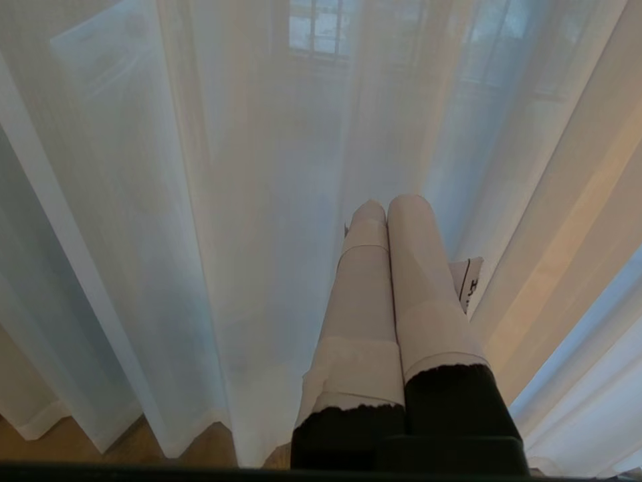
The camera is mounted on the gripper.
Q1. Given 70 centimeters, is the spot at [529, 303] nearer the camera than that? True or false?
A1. True.

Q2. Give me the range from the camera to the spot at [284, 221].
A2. 52 centimeters.

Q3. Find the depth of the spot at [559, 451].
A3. 93 centimeters.

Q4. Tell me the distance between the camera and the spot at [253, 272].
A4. 57 centimeters.

